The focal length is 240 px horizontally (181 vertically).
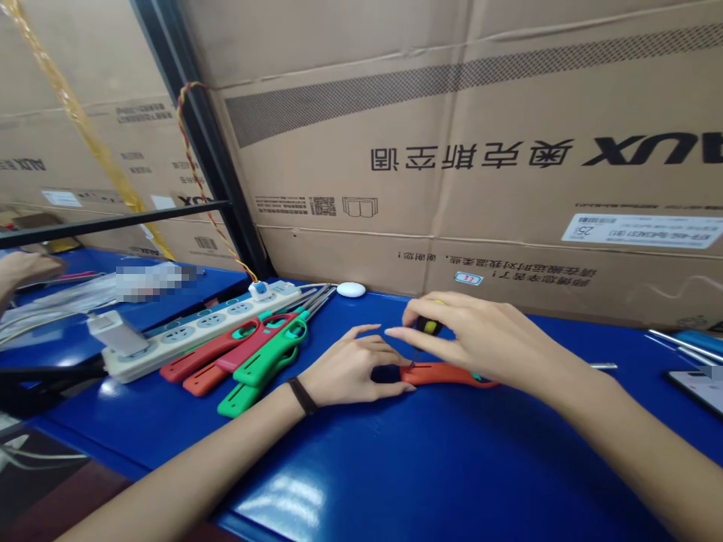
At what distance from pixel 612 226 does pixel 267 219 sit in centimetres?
53.9

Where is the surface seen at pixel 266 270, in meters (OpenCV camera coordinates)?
(-0.225, 0.000, 0.579)

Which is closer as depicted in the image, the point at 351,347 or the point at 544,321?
the point at 351,347

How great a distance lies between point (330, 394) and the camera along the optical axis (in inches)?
9.46

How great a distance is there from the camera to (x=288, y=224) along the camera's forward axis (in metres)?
0.47

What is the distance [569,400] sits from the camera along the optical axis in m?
0.14

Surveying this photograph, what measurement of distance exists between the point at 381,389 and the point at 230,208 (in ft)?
1.54

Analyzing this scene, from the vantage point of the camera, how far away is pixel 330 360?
26.4cm

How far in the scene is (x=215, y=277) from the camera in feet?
1.98

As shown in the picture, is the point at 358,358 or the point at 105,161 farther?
the point at 105,161

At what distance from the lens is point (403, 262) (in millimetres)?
437

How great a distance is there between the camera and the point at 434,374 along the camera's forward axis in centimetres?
28.6

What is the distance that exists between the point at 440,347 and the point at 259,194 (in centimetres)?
45.0

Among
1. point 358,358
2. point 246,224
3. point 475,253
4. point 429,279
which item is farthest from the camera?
point 246,224

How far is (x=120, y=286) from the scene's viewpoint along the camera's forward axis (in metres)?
0.56

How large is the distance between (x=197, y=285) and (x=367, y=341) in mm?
480

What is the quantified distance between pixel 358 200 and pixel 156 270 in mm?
600

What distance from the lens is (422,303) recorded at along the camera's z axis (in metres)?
0.20

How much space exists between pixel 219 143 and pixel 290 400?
50.1 centimetres

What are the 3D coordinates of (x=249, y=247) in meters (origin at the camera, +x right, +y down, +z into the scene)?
(-0.240, -0.067, 0.526)

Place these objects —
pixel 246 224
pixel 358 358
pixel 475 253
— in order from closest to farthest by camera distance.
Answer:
1. pixel 358 358
2. pixel 475 253
3. pixel 246 224

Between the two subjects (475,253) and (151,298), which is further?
(151,298)

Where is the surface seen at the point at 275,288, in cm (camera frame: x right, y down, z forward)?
(-16.8, 4.5, 47.8)
